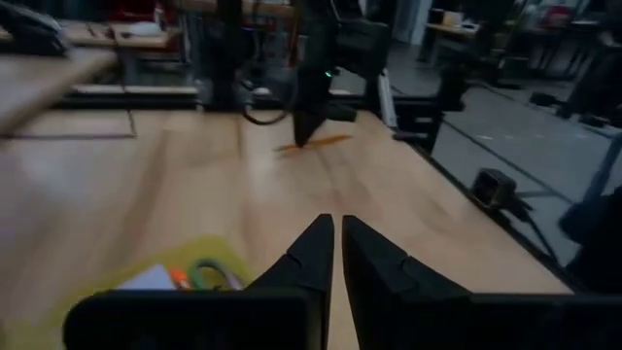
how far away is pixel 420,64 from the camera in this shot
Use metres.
5.188 metres
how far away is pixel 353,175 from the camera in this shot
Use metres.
0.527 metres
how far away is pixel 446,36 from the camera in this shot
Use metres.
4.888 metres
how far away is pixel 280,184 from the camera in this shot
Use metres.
0.486 metres
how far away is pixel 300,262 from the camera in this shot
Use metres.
0.071 metres
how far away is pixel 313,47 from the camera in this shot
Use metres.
0.492 metres
